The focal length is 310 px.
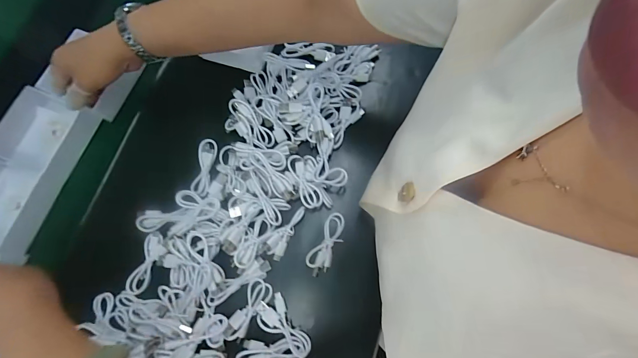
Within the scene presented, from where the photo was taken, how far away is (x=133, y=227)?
615mm

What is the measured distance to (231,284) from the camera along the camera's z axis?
13.99 inches

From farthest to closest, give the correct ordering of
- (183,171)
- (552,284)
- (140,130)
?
(183,171) > (140,130) > (552,284)

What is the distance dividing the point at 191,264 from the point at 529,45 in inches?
14.28

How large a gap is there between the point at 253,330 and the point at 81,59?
0.348 m

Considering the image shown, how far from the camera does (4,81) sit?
67.4 cm

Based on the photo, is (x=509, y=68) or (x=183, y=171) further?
(x=183, y=171)

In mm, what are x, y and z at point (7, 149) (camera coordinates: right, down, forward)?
(-423, -40, 420)

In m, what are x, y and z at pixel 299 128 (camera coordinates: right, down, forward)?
(-0.025, -0.066, 0.404)

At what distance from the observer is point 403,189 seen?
0.895 ft

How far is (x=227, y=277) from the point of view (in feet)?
1.184

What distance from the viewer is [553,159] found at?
16.7 cm

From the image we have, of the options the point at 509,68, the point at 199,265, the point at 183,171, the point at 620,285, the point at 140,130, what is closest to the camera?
the point at 620,285

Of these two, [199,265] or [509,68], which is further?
[199,265]

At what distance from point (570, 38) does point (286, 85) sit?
1.012 feet

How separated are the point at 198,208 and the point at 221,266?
0.073 m

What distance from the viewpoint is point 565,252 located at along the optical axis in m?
0.147

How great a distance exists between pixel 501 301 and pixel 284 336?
249mm

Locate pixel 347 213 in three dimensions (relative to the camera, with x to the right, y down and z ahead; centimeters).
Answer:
(5.1, 6.1, 55.0)

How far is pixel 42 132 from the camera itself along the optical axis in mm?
432

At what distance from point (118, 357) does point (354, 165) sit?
1.365ft

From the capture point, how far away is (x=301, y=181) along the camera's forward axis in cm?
37.1

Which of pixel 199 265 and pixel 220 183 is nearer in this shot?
pixel 199 265
